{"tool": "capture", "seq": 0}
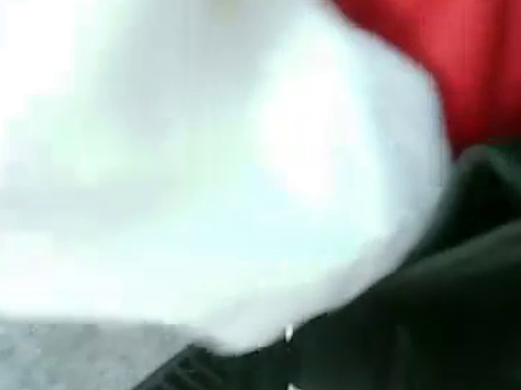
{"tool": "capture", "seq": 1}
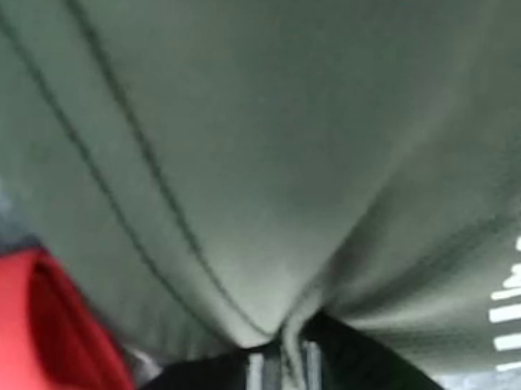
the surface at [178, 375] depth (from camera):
11 cm.
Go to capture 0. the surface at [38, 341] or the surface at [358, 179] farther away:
The surface at [38, 341].
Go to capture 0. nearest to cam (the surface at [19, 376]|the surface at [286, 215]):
The surface at [286, 215].
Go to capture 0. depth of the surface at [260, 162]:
10 cm.
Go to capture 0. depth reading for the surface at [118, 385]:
26 cm.
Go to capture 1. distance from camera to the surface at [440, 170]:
11 cm.
